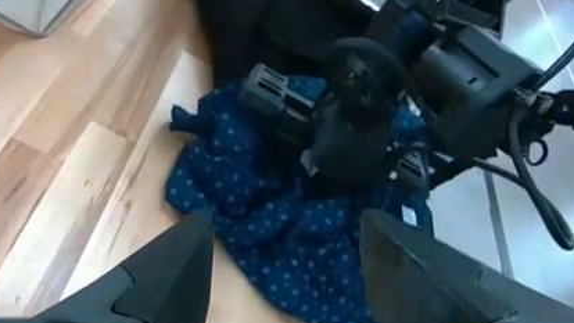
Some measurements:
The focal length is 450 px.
In this photo, does the surface at (467, 234) lie less than 1000 millimeters from the point the shot was taken from? Answer in JSON.
Answer:
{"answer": false}
How do the surface at (404, 20) and the surface at (235, 142) compare, which is closer to the camera? Answer in JSON.
Answer:
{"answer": "surface at (404, 20)"}
How far is the surface at (308, 24) located from the surface at (467, 234) in millimetres? Answer in JSON.
Answer:
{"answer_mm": 1960}
Depth ordering question: the surface at (308, 24) in front of the surface at (161, 63) relative to the camera? Answer in JSON.
Answer:
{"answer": false}
Could you estimate how far the surface at (154, 38) is from the camera in millimetres? Answer in JSON.
Answer:
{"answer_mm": 473}
Estimate the camera's range to the surface at (183, 129). I need it in millimetres. Answer in JSON.
Answer:
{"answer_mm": 418}
